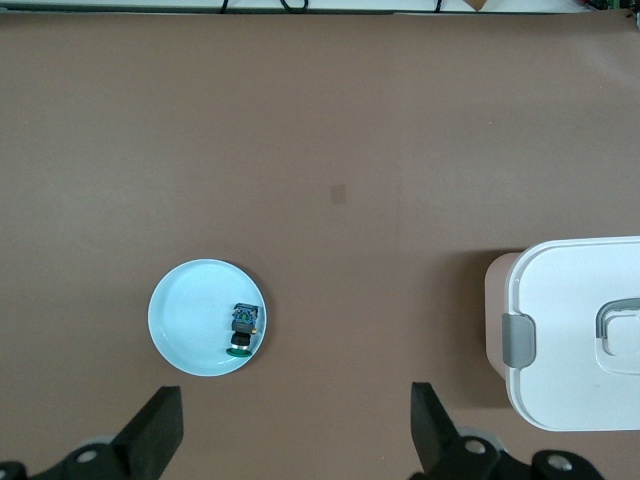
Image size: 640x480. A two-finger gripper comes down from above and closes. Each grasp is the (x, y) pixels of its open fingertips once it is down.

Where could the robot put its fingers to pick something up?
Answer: [[225, 341], [246, 369]]

